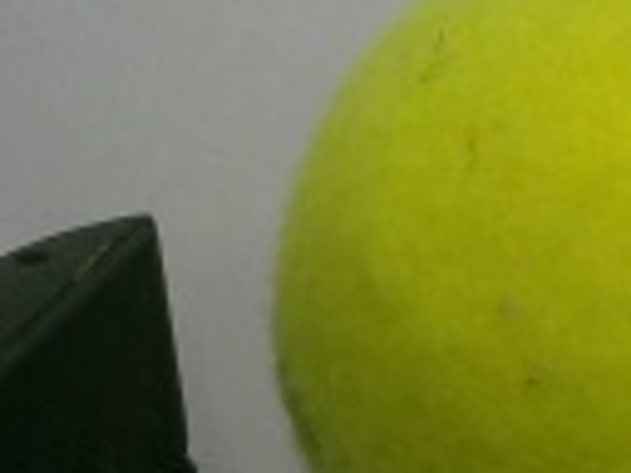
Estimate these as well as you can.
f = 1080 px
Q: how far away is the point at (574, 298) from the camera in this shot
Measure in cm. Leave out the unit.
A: 6.6
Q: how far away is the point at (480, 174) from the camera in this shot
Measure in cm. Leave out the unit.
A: 7.1
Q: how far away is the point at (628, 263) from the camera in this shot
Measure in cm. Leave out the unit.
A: 6.5
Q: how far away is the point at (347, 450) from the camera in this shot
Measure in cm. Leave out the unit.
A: 8.0
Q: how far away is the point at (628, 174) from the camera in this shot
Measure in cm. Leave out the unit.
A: 6.6
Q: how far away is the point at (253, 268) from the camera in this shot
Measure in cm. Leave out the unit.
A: 14.2
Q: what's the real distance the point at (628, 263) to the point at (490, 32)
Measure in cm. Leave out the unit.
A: 2.2
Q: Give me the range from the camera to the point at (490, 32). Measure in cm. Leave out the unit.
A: 7.7
